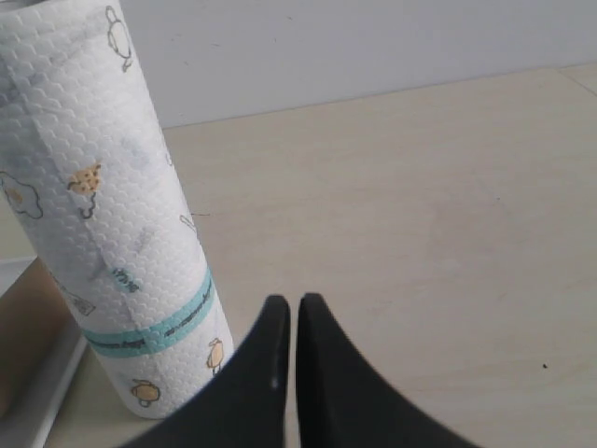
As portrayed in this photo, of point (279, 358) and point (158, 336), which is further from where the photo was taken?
point (158, 336)

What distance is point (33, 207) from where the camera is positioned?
8.36 inches

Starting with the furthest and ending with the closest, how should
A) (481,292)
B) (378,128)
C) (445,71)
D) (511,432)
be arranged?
(445,71)
(378,128)
(481,292)
(511,432)

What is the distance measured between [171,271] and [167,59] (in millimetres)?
456

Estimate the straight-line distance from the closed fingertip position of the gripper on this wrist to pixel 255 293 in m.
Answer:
0.26

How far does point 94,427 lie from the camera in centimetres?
30.0

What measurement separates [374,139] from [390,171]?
0.08 m

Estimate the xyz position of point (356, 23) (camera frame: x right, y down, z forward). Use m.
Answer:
(0.078, -0.237, 0.608)

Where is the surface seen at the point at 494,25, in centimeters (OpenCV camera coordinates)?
(26.2, -23.7, 61.5)

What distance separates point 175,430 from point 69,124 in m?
0.17

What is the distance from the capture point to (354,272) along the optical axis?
37.6cm

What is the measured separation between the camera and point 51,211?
21.3 centimetres

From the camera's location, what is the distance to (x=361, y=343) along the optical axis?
318 mm

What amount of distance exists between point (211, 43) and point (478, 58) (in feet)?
1.20

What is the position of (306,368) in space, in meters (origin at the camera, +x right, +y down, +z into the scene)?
(0.002, 0.033, 0.094)

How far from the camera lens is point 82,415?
0.31 m

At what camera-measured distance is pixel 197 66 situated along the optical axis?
637mm

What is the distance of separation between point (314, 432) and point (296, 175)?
450 millimetres

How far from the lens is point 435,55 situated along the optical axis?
0.64 m

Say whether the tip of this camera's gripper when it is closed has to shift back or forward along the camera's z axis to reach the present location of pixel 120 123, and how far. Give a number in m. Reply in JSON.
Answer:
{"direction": "forward", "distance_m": 0.089}

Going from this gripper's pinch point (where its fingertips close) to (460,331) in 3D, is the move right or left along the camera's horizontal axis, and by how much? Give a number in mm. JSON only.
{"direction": "right", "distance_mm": 111}

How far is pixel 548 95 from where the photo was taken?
0.58 m

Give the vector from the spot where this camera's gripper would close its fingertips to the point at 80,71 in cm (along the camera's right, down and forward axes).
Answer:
(-8.9, -8.7, 7.1)

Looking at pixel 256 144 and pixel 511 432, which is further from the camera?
pixel 256 144

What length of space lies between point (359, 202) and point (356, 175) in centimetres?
5.1

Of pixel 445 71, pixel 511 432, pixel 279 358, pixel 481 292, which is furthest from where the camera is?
pixel 445 71

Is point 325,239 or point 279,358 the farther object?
point 325,239
